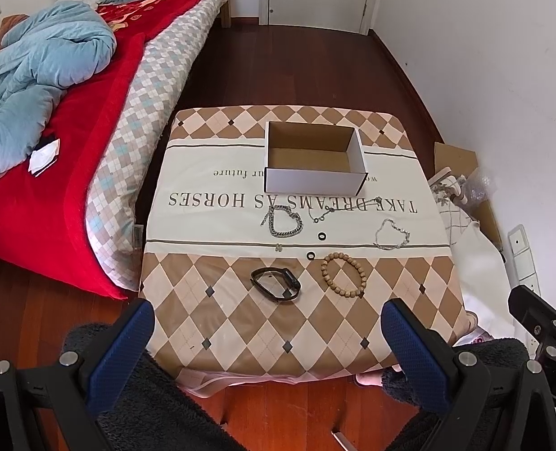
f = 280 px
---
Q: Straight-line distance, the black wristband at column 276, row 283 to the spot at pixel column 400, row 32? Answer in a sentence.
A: As the crow flies, the black wristband at column 276, row 283 to the spot at pixel column 400, row 32 is 190.0cm.
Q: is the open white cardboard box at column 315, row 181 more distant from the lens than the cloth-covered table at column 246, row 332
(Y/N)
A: Y
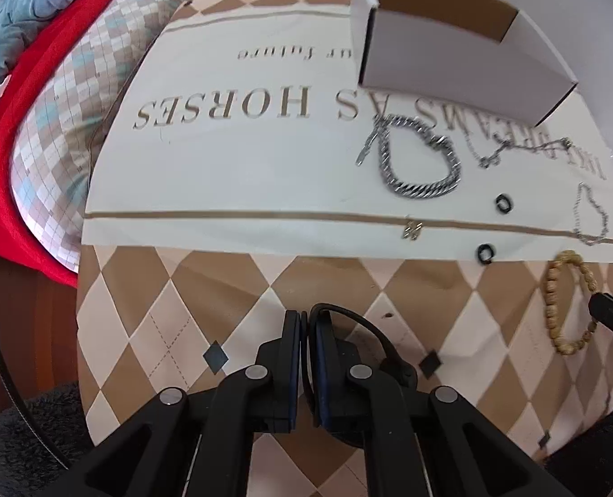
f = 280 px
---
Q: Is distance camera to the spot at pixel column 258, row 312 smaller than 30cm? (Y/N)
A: Y
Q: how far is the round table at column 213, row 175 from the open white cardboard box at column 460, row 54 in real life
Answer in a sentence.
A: A straight line from the open white cardboard box at column 460, row 54 to the round table at column 213, row 175 would be 18.3cm long.
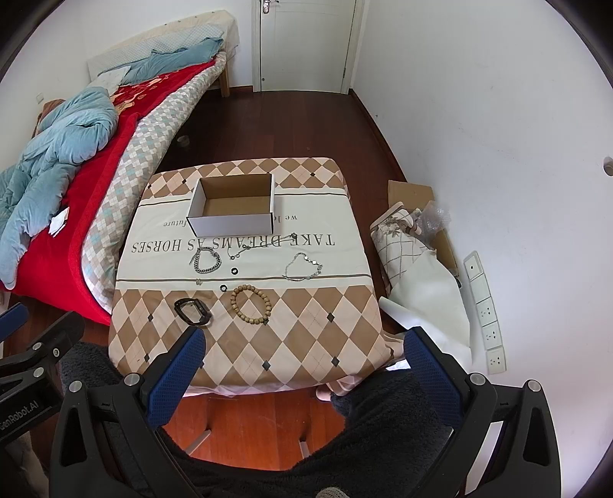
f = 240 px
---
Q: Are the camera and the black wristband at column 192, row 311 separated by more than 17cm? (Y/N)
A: Y
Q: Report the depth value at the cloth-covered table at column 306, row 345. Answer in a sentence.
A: The photo places the cloth-covered table at column 306, row 345 at a depth of 39.8cm.
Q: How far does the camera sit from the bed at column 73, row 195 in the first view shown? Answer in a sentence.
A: Looking through the camera, the bed at column 73, row 195 in the first view shown is about 42.0cm away.
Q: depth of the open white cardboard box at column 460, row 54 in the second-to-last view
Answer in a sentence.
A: The distance from the camera to the open white cardboard box at column 460, row 54 in the second-to-last view is 12.6cm.
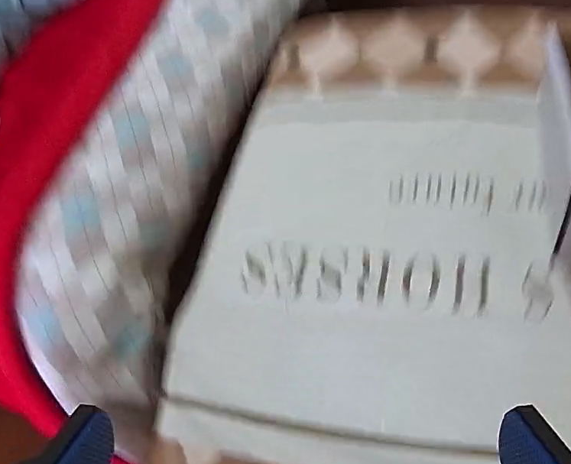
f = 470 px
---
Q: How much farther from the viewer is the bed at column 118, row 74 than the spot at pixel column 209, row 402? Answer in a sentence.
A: Relative to the spot at pixel column 209, row 402, the bed at column 118, row 74 is further back by 17.6cm.
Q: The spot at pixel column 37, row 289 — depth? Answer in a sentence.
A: The distance between the lens and the spot at pixel column 37, row 289 is 30.3cm.
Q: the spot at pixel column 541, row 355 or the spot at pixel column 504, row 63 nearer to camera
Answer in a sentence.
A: In the comparison between the spot at pixel column 541, row 355 and the spot at pixel column 504, row 63, the closer to the camera is the spot at pixel column 541, row 355.
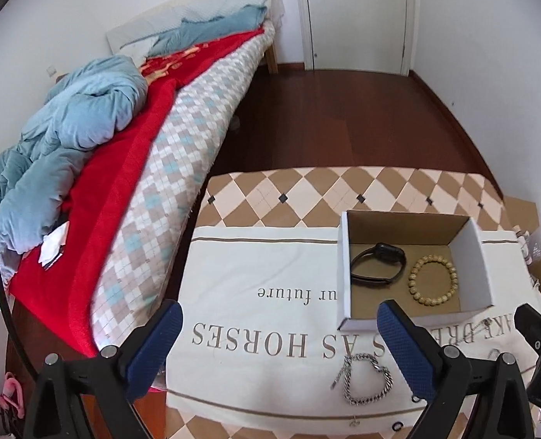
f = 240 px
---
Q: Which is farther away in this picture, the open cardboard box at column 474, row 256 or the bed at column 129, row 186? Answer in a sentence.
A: In terms of distance to the camera, between the open cardboard box at column 474, row 256 and the bed at column 129, row 186 the larger belongs to the bed.
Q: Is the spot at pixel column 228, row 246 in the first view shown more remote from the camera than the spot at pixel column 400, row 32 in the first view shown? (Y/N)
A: N
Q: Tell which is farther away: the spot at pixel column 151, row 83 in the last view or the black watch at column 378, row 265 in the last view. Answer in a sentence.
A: Between the spot at pixel column 151, row 83 in the last view and the black watch at column 378, row 265 in the last view, the one lying at greater depth is the spot at pixel column 151, row 83 in the last view.
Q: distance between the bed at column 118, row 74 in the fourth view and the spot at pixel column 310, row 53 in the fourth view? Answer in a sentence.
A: distance from the bed at column 118, row 74 in the fourth view to the spot at pixel column 310, row 53 in the fourth view is roughly 18.2cm
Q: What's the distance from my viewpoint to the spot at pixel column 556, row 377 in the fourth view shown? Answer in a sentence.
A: The distance between the lens and the spot at pixel column 556, row 377 in the fourth view shown is 19.0cm.
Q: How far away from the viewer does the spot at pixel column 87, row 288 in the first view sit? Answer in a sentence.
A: In camera coordinates, the spot at pixel column 87, row 288 in the first view has a depth of 59.1cm.
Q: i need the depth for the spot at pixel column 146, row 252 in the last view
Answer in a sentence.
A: In camera coordinates, the spot at pixel column 146, row 252 in the last view has a depth of 35.0cm.
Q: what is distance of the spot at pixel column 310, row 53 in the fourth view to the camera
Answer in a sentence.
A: From where the picture was taken, the spot at pixel column 310, row 53 in the fourth view is about 39.5cm away.
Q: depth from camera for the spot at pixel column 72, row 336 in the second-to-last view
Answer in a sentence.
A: From where the picture was taken, the spot at pixel column 72, row 336 in the second-to-last view is about 30.3cm away.
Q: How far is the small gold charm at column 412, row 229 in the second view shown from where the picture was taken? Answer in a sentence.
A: As far as I can tell, the small gold charm at column 412, row 229 in the second view shown is 15.2cm from the camera.
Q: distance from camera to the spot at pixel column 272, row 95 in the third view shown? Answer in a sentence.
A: Along the camera's viewing axis, the spot at pixel column 272, row 95 in the third view shown is 179.7cm out.
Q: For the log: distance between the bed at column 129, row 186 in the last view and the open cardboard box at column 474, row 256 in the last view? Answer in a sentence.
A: The bed at column 129, row 186 in the last view and the open cardboard box at column 474, row 256 in the last view sit about 55.9cm from each other.
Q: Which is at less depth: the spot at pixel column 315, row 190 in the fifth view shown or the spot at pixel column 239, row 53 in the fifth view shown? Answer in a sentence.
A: Comparing the spot at pixel column 315, row 190 in the fifth view shown with the spot at pixel column 239, row 53 in the fifth view shown, the nearer to the camera is the spot at pixel column 315, row 190 in the fifth view shown.
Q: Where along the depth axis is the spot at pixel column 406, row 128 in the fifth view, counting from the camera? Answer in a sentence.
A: Looking through the camera, the spot at pixel column 406, row 128 in the fifth view is about 112.6cm away.
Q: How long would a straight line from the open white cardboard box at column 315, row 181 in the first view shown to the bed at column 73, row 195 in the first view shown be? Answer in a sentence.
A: The real-world distance between the open white cardboard box at column 315, row 181 in the first view shown and the bed at column 73, row 195 in the first view shown is approximately 45.9cm.
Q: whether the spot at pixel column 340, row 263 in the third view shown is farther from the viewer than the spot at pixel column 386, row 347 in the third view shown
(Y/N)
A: Y
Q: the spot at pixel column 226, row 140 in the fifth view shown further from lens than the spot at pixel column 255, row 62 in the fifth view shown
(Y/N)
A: Y
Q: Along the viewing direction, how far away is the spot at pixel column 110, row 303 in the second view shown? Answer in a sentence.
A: The photo places the spot at pixel column 110, row 303 in the second view shown at a depth of 14.4cm.
